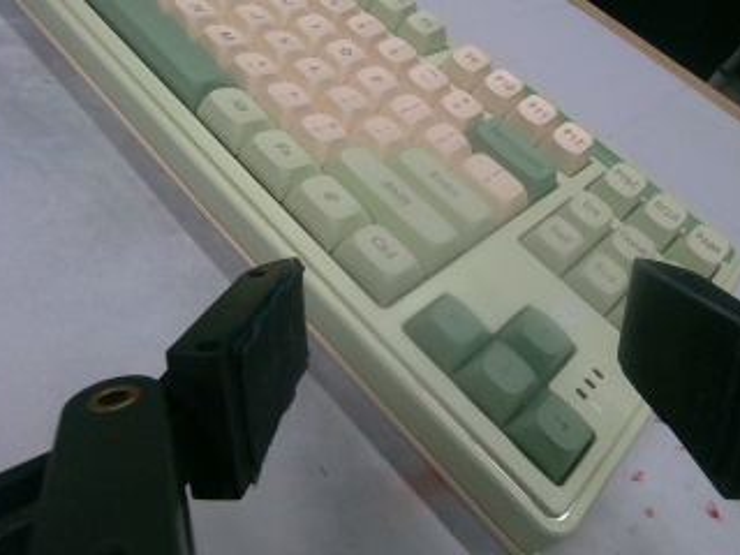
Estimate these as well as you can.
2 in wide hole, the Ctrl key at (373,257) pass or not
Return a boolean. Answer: True
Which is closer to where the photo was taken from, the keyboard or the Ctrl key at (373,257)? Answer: The Ctrl key.
